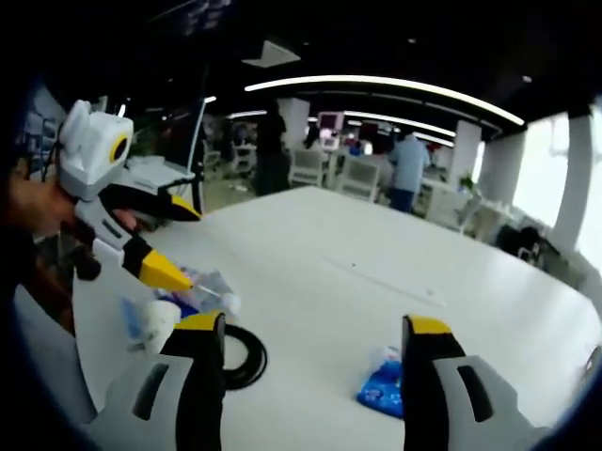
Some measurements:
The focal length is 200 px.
The tissue pack at pixel x=384, y=387 and the spot at pixel x=315, y=280 are 25cm apart.
In camera coordinates, the tissue pack at pixel x=384, y=387 has a depth of 18cm.
The distance from the camera to the coil at pixel x=243, y=357 is 22cm.
The range from the camera to the spot at pixel x=315, y=280 is 40cm.
From the look of it, the spot at pixel x=220, y=142 is 432cm from the camera.
Between the spot at pixel x=386, y=127 and the spot at pixel x=292, y=266, the one that comes first in depth is the spot at pixel x=292, y=266.
The estimated depth of the spot at pixel x=375, y=127 from the camera is 289cm.
The depth of the spot at pixel x=349, y=194 is 251cm.
